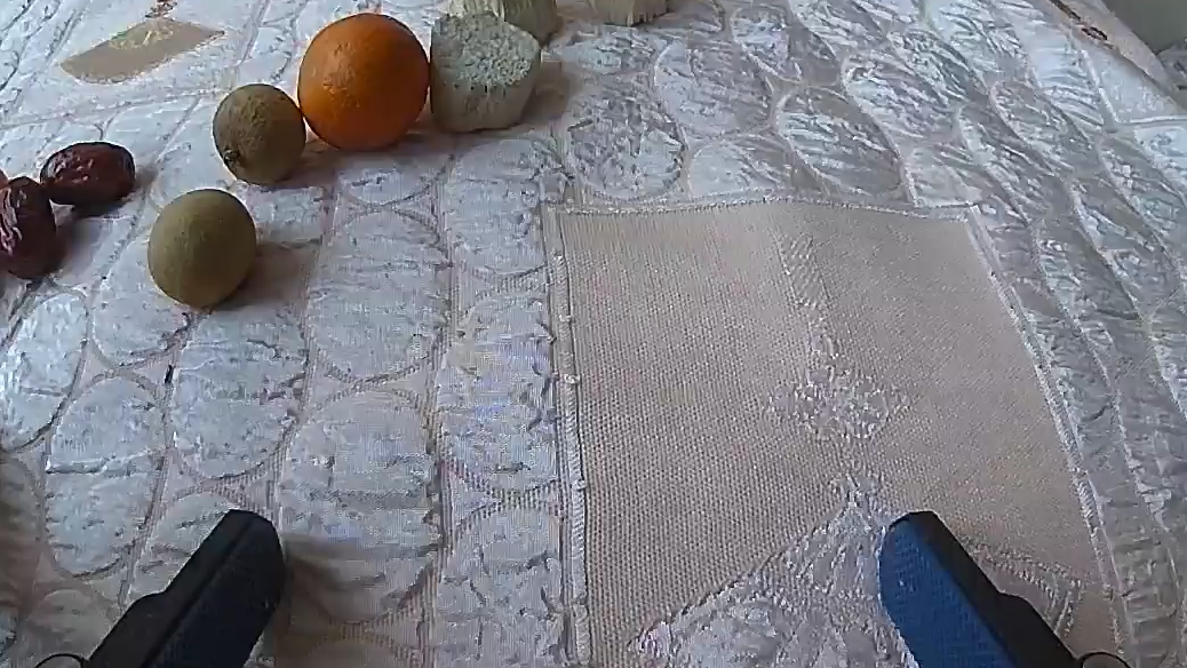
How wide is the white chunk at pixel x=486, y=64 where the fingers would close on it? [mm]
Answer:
26 millimetres.
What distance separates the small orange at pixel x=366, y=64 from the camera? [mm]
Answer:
149 millimetres.
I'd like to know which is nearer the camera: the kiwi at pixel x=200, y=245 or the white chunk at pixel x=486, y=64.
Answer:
The kiwi.
